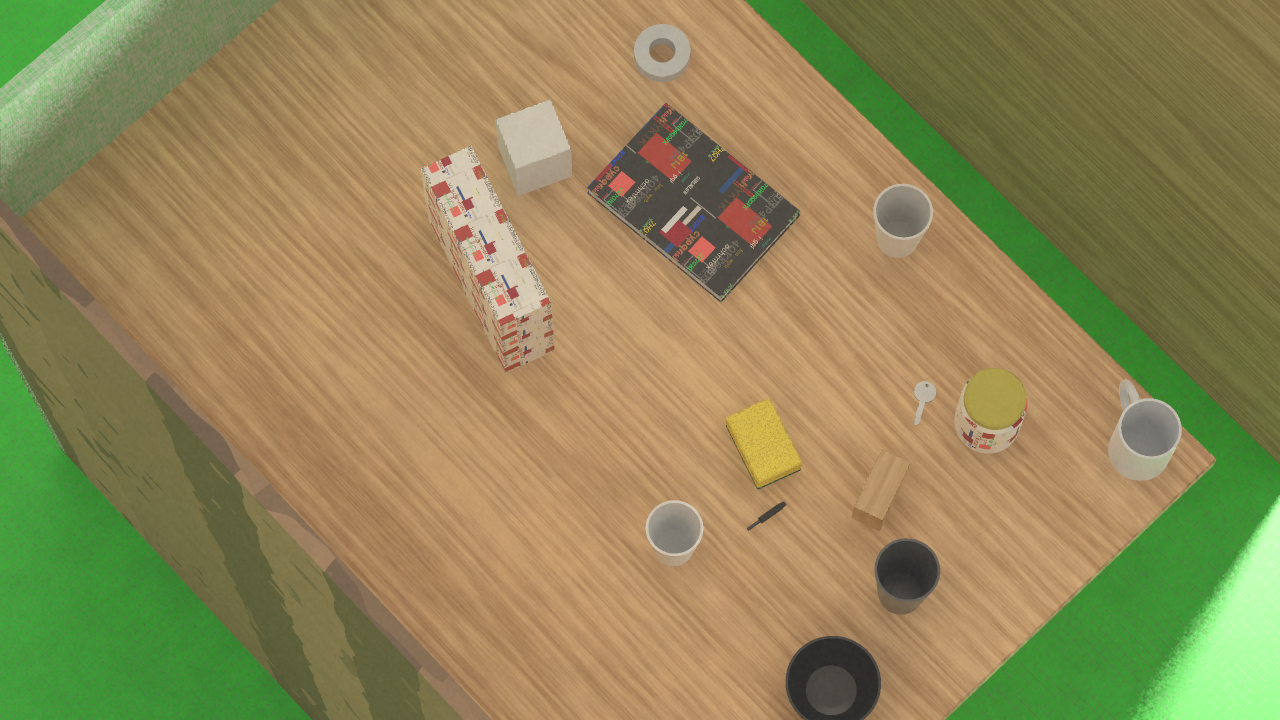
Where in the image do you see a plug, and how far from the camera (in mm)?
[768,514], 4101 mm

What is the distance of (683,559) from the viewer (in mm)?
4049

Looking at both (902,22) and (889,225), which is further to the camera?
(902,22)

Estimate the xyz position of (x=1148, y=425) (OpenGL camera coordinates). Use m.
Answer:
(0.590, -0.076, -4.138)

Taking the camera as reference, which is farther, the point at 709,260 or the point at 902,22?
the point at 902,22

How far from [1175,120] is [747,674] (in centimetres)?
92.0

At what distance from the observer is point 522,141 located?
414.8 centimetres

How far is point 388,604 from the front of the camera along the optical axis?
4075mm

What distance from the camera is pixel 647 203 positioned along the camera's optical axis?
4203 millimetres

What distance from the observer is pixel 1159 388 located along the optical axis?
5.01m

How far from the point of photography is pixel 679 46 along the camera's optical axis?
13.988 feet

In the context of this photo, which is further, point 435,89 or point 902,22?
point 902,22

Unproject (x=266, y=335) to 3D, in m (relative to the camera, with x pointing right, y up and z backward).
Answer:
(-0.437, 0.029, -4.173)

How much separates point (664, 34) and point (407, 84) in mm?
314

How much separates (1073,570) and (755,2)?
54.25 inches

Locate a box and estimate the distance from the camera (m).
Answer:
(488,259), 4.014 m

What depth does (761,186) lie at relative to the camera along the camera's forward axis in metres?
4.21

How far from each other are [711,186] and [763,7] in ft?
3.38

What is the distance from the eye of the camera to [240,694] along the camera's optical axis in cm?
487.8
